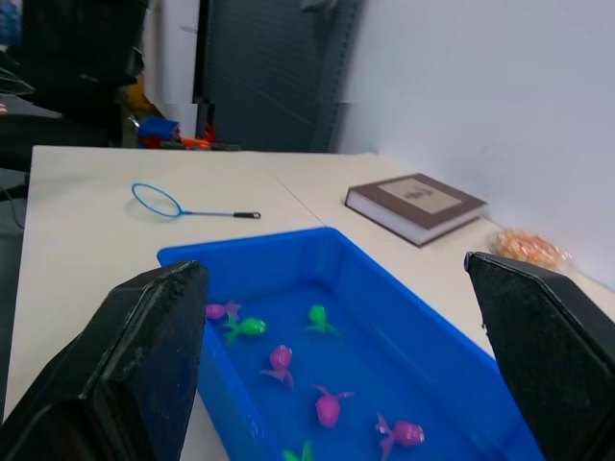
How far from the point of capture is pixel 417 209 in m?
0.65

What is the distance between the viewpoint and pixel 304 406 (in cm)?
28.3

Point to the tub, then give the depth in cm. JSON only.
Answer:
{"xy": [423, 317], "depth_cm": 32.1}

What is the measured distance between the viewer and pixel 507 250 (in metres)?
0.62

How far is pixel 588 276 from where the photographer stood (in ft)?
2.08

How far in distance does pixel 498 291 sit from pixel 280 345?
26.7 cm

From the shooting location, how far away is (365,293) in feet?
1.21

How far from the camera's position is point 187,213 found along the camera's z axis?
0.52m

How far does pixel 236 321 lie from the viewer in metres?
0.34

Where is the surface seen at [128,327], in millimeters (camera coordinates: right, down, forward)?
(-30, 17, 63)

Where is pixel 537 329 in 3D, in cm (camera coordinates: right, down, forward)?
(4.4, 1.9, 7.1)

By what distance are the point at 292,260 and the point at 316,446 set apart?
181 millimetres

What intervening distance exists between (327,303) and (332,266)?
39mm

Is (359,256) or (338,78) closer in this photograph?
(359,256)

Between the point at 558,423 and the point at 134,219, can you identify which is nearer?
the point at 558,423

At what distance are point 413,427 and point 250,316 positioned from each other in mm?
165

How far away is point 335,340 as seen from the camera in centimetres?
35.1

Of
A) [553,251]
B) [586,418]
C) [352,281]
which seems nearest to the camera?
[586,418]
